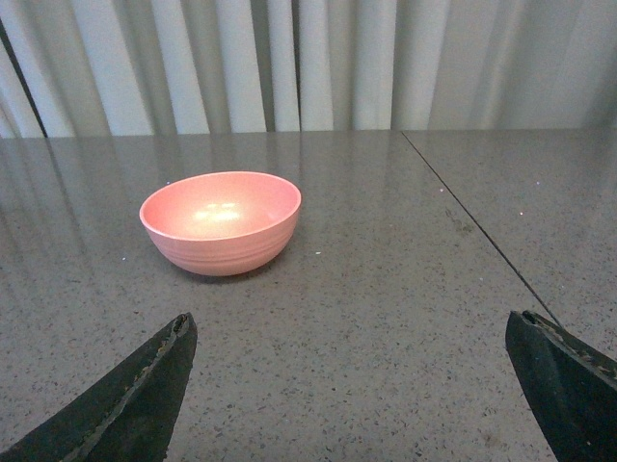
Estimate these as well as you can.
**Question:** how far is the bowl near [224, 223] off the gripper centerline, left or right?
**Answer:** left by 9.6 cm

**Question:** How far away along the pointing direction is the bowl near [224, 223] from the gripper fingertips?
**Answer:** 27.0 cm

